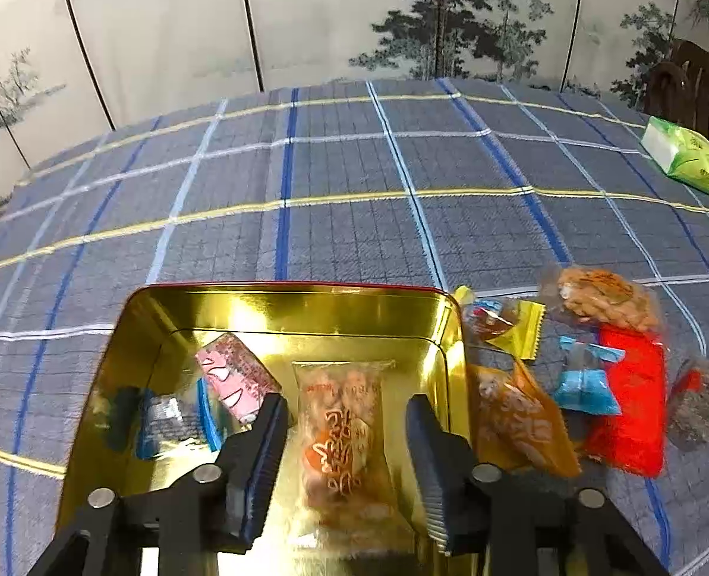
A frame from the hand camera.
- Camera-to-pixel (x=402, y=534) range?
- About 13.4 centimeters
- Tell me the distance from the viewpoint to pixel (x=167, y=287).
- About 17.9 centimeters
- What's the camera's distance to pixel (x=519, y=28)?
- About 79.8 centimeters
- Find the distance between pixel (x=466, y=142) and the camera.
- About 35.1 centimeters
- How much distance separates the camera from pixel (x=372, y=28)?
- About 79.4 centimeters
